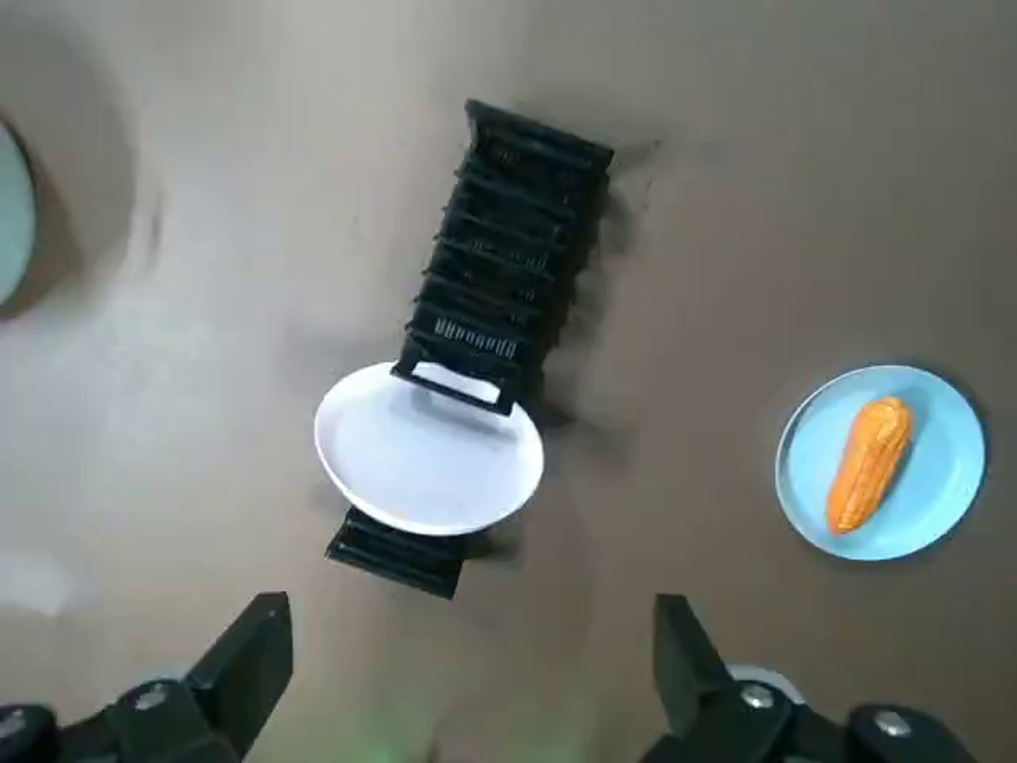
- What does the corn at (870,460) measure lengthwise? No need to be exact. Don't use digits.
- Thirteen centimetres.
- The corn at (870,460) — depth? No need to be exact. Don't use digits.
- Fifty-four centimetres.
